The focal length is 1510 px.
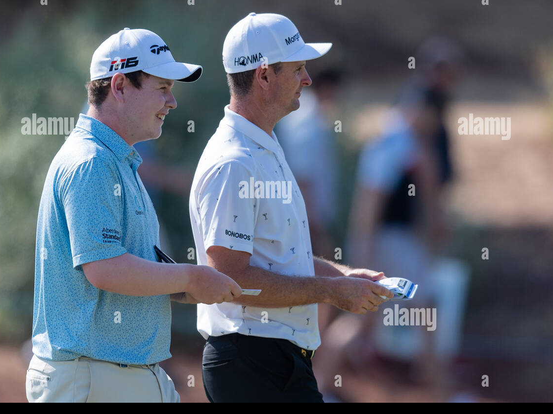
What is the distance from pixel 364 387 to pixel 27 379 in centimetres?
839

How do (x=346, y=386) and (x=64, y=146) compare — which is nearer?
(x=64, y=146)

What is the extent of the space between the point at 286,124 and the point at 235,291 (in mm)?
6769

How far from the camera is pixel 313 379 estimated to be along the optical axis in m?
6.00

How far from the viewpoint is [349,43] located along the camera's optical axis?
3337cm

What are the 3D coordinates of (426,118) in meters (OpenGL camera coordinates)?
(1.14, 0.67, -11.48)

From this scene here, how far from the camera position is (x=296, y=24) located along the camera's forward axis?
97.7 feet

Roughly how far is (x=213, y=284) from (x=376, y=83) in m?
24.7

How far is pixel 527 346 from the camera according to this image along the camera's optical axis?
15850 mm

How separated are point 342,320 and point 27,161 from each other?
3.59 m

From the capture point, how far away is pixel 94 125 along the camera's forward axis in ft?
16.9

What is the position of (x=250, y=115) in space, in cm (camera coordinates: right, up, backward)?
(-11, 37, -609)

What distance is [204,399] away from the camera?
40.5 feet

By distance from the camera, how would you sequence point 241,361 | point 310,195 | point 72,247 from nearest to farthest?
point 72,247
point 241,361
point 310,195

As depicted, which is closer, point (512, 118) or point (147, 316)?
point (147, 316)

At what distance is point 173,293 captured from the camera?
211 inches

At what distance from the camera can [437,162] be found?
1146 centimetres

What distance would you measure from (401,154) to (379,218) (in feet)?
1.62

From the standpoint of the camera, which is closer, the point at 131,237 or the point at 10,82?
the point at 131,237

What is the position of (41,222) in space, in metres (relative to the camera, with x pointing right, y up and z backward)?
(-0.79, -0.05, -5.06)

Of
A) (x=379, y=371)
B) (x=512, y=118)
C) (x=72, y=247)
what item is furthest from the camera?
(x=512, y=118)

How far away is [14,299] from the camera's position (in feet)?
46.1

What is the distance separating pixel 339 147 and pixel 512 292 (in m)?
3.42
